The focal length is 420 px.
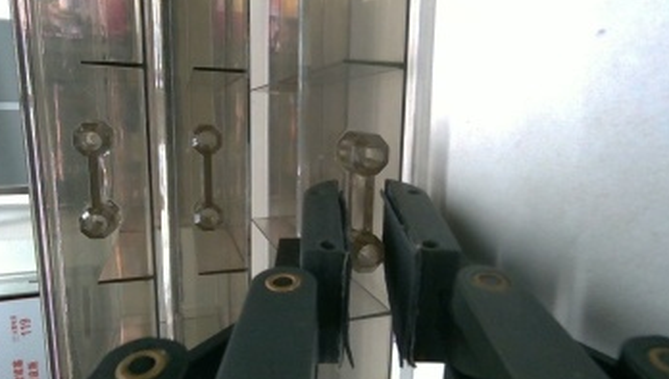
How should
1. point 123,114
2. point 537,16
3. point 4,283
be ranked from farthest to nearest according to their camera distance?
1. point 4,283
2. point 123,114
3. point 537,16

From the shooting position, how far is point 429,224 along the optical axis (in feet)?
0.260

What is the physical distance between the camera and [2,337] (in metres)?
1.076

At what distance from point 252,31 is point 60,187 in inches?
3.11

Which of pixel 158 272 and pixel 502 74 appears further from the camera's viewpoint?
pixel 158 272

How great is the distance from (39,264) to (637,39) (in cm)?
16.1

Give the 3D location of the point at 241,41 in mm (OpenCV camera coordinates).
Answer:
(-31, -49, 138)

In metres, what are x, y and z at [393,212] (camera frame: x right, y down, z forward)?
(0.012, 0.005, 0.087)

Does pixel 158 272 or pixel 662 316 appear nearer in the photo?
pixel 662 316

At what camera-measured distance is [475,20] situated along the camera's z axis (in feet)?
0.309

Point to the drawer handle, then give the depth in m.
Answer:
[358,201], 0.100 m

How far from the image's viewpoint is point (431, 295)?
0.072 m

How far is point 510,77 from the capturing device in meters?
0.086

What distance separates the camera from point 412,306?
0.073 metres

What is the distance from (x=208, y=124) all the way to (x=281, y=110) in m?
0.025

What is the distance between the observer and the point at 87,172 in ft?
0.421

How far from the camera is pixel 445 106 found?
0.106 metres

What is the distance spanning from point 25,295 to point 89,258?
1252mm
